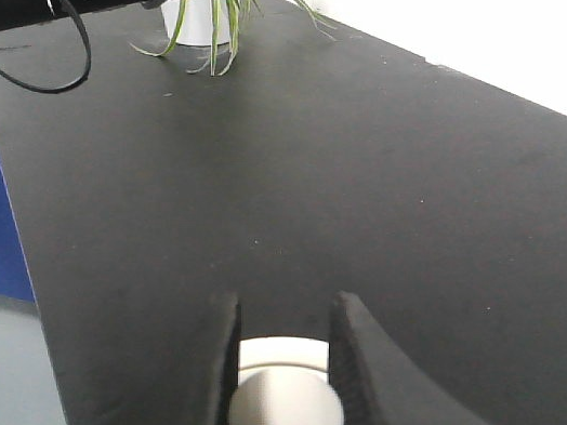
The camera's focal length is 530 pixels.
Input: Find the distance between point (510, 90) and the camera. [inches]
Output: Approximately 34.9 in.
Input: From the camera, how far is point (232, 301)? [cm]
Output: Approximately 11.5 cm.
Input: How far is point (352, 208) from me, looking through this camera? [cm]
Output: Approximately 58.2 cm.
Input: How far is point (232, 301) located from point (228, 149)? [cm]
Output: Approximately 58.2 cm.
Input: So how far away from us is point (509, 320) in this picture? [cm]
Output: Approximately 45.1 cm.
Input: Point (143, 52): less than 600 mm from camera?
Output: No.
